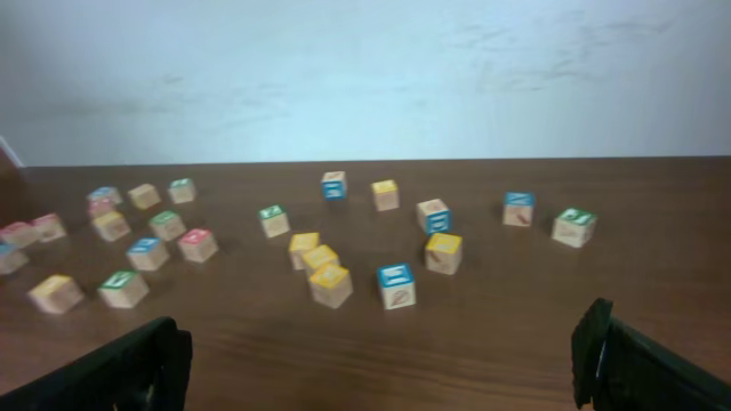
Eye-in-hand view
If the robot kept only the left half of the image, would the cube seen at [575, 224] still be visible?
no
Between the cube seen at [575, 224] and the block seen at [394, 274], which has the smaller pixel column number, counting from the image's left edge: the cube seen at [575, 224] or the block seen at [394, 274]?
the block
